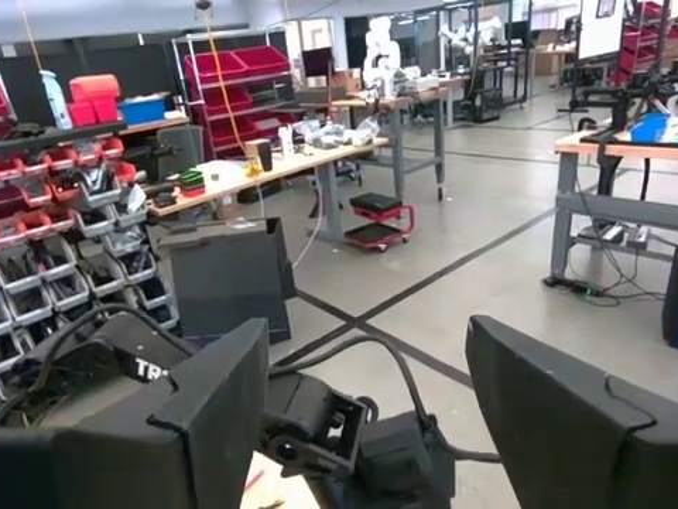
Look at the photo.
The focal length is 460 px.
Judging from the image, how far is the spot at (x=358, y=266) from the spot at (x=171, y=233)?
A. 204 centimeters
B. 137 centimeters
B
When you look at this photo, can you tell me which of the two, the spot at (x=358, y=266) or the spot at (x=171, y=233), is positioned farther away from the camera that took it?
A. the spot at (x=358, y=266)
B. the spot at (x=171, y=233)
A
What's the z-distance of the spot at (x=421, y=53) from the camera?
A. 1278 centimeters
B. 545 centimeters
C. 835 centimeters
B
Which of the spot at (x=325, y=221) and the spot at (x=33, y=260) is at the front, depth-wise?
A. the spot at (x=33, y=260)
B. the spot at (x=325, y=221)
A
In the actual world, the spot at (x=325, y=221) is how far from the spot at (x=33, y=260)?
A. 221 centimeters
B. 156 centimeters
A
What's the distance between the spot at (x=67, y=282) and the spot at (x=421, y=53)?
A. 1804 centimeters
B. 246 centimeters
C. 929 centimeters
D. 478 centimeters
D
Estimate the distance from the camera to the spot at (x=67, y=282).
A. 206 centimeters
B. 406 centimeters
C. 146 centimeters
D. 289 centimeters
A
